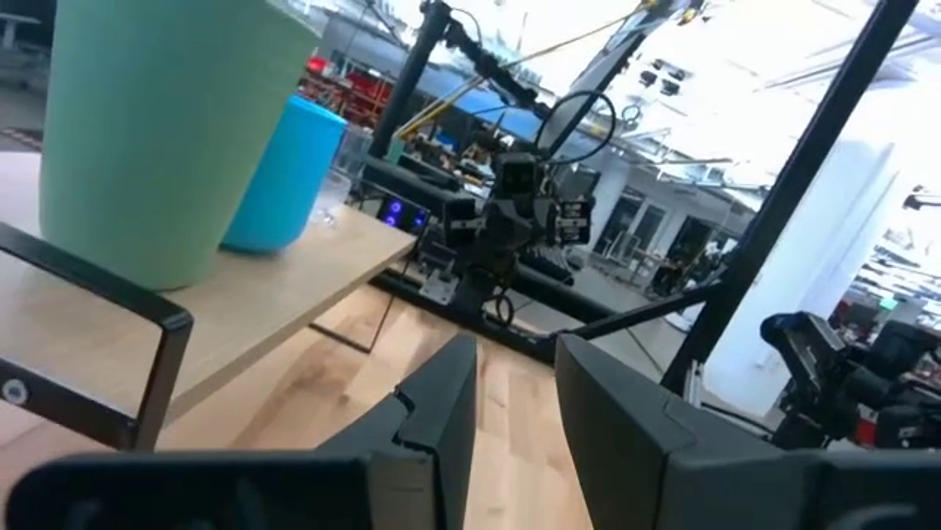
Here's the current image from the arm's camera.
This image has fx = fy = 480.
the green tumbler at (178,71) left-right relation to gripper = Left.
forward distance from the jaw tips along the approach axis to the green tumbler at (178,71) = 83 millimeters.
